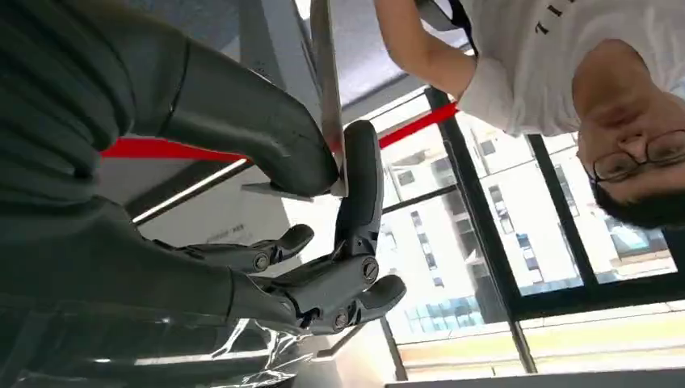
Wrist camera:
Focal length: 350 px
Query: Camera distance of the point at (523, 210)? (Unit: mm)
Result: Roughly 3142 mm.
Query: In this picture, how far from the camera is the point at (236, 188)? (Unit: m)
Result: Roughly 3.480 m.
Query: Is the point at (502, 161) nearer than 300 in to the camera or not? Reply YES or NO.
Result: YES.
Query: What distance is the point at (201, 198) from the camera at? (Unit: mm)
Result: Roughly 3707 mm.
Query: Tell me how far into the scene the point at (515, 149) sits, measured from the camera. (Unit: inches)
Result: Roughly 124.4 in.
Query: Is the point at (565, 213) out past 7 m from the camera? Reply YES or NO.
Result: NO.
